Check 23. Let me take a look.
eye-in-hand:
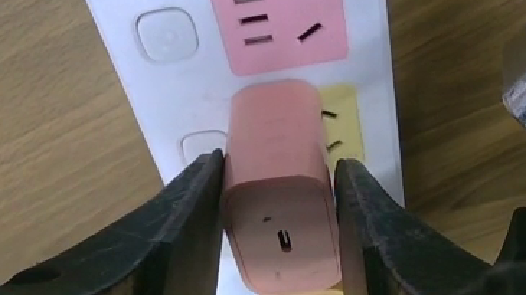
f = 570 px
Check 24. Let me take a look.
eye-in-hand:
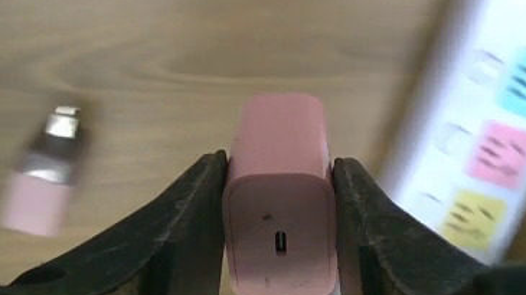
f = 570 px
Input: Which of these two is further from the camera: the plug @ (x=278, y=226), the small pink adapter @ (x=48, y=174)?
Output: the small pink adapter
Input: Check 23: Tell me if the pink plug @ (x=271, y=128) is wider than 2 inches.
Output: no
